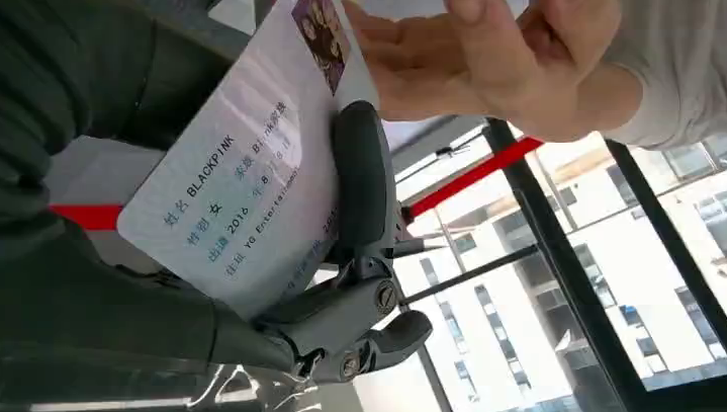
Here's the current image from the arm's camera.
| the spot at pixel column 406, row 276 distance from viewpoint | 396 centimetres. |
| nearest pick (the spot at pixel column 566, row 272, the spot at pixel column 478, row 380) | The spot at pixel column 566, row 272. |
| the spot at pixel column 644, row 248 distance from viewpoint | 287 centimetres. |
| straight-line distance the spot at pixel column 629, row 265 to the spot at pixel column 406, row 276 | 174 centimetres. |
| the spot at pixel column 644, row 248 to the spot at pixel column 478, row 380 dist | 160 centimetres. |
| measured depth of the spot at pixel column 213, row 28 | 153 centimetres. |
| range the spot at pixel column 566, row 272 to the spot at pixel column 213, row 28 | 263 centimetres. |
